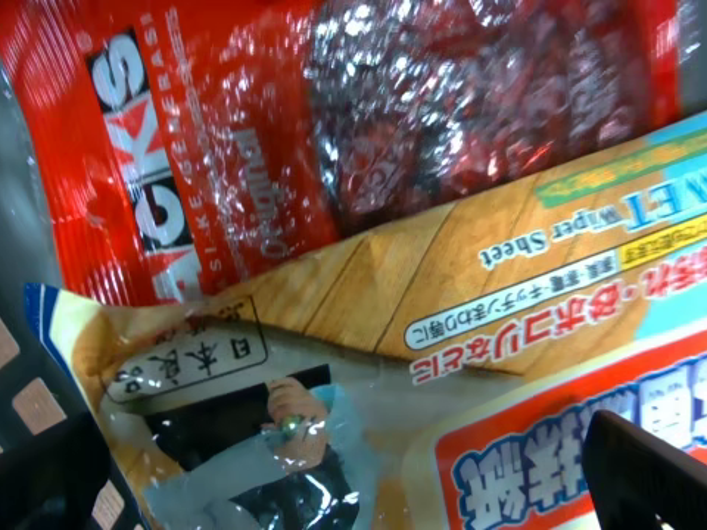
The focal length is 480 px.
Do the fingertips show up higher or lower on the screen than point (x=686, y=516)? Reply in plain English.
The fingertips are higher in the 2D image.
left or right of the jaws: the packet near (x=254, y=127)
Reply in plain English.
Compared with the jaws, the packet near (x=254, y=127) is off to the left.
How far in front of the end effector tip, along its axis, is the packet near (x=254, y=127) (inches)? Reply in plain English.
The along-axis distance from the fingertips to the packet near (x=254, y=127) works out to 1.6 in.
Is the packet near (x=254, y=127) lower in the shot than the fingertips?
No.
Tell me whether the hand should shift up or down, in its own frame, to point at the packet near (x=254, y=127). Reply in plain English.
In gripper coordinates, pointing straight at the packet near (x=254, y=127) requires the gripper to move up.
